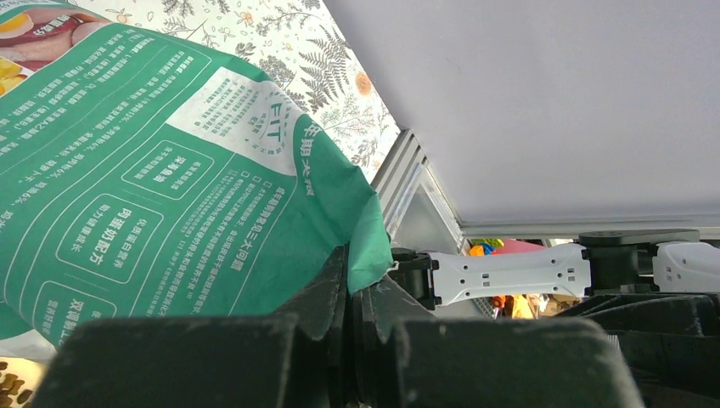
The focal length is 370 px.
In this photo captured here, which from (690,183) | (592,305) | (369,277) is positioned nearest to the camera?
(369,277)

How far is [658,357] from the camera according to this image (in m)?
0.230

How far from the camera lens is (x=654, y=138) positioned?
0.552 meters

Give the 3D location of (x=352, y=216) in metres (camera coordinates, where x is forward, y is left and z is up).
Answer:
(0.137, 0.003, -0.003)

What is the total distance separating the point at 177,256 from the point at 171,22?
37.0 cm

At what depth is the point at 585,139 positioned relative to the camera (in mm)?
600

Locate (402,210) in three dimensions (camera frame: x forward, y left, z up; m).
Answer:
(0.693, -0.076, -0.005)

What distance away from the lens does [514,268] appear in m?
0.467

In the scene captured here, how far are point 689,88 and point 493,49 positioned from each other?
259 mm

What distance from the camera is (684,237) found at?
1.463 ft

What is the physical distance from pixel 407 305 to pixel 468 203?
785mm

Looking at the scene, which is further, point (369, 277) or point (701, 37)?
point (701, 37)

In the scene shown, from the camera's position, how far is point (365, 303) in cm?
8.7

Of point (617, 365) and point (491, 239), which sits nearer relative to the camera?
point (617, 365)

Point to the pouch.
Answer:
(153,170)

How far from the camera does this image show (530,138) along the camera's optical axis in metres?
0.640

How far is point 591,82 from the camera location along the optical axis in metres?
0.528

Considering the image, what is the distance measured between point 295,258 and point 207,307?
0.120 ft
